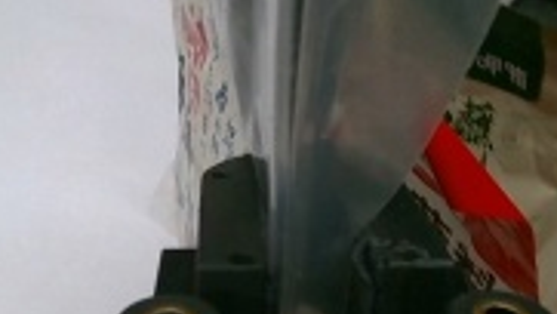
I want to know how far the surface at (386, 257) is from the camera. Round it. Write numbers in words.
eight centimetres
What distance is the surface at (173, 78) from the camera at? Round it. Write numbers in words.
forty-eight centimetres
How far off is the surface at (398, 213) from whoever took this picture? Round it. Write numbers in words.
nine centimetres
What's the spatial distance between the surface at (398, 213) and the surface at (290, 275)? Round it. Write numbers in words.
two centimetres
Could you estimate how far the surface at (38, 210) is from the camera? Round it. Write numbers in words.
thirty-nine centimetres
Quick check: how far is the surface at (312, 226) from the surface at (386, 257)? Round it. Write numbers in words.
one centimetre
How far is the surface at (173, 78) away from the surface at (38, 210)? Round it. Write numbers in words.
fourteen centimetres
